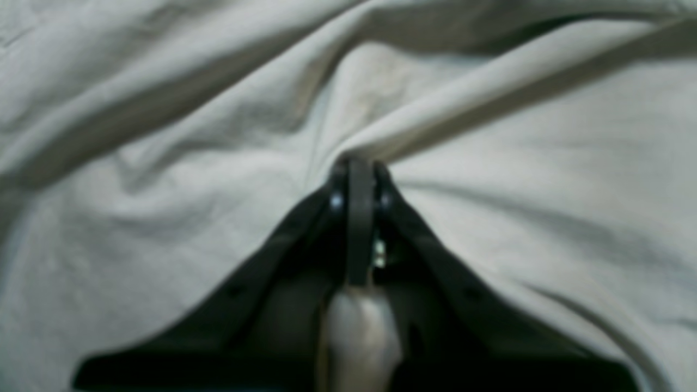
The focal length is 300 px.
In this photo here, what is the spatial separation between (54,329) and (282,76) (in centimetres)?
14.5

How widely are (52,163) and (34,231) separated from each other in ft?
0.105

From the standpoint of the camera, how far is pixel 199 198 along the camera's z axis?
0.390ft

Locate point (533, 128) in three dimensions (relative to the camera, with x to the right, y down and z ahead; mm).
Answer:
(75, -30, 123)

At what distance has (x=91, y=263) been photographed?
12.3 cm

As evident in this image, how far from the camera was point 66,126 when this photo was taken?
11.2 cm

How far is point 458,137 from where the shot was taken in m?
0.125

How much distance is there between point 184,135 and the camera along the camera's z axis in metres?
0.114

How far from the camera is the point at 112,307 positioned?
0.123 metres

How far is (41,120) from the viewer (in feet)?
0.384

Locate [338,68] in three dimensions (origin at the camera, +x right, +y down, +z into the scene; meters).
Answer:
(-0.006, -0.051, 0.116)

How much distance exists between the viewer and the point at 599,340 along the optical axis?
0.112 meters

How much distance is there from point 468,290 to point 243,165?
0.096 m

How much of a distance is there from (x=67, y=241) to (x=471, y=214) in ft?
0.559
